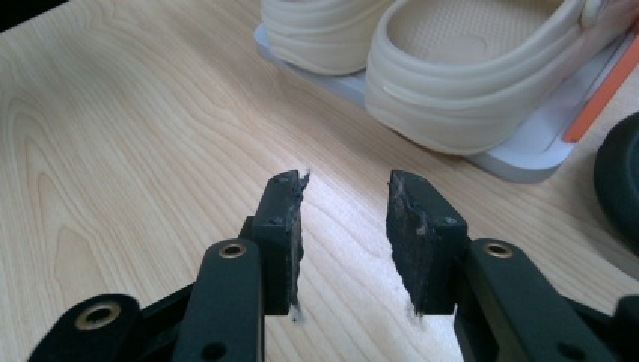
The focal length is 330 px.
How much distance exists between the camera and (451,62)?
0.173m

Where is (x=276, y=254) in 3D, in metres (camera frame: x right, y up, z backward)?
(-0.010, -0.017, -0.075)

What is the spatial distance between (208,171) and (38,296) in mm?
114

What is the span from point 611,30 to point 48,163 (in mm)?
382

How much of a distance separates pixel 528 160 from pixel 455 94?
6.2 centimetres

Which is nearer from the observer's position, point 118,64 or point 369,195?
point 369,195

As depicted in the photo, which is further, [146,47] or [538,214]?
[146,47]

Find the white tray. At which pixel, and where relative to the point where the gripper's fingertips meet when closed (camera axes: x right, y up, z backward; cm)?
(520, 162), offset (9.5, 1.6, -5.6)

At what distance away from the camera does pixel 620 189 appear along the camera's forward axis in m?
0.144

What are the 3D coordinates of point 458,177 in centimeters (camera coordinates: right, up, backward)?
(7.8, 0.2, -18.3)

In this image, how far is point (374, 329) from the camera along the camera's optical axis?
0.480 feet

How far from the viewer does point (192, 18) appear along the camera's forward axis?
1.054ft

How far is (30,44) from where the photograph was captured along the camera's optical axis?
0.341 m

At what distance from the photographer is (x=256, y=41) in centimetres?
26.4

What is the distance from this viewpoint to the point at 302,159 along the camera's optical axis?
205 mm

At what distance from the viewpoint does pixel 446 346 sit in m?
0.139

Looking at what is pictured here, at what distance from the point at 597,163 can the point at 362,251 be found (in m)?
0.120

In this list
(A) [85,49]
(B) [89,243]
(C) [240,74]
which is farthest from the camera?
(A) [85,49]
